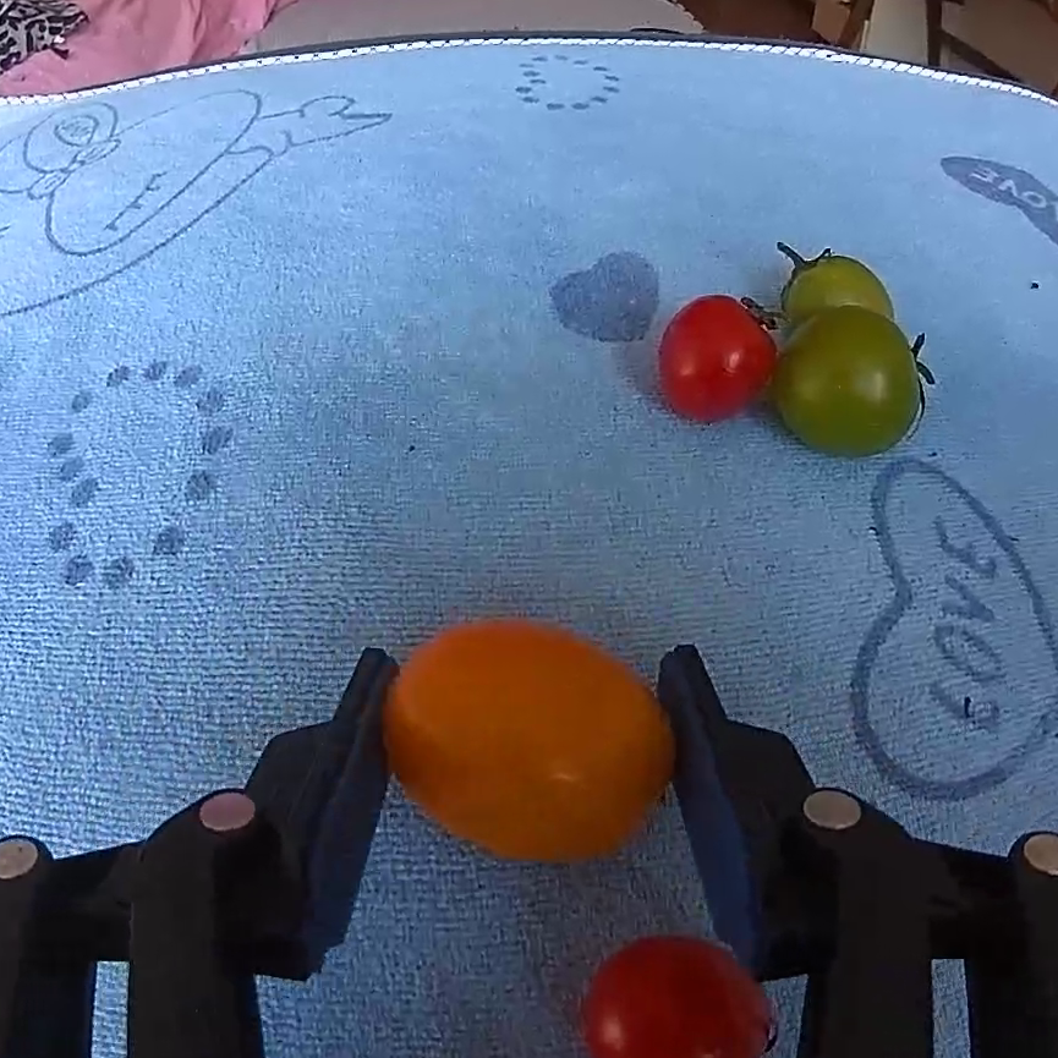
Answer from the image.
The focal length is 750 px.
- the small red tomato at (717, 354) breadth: 1 inch
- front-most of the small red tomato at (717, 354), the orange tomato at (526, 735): the orange tomato
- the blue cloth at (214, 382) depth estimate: 7 inches
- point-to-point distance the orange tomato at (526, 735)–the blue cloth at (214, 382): 5 inches
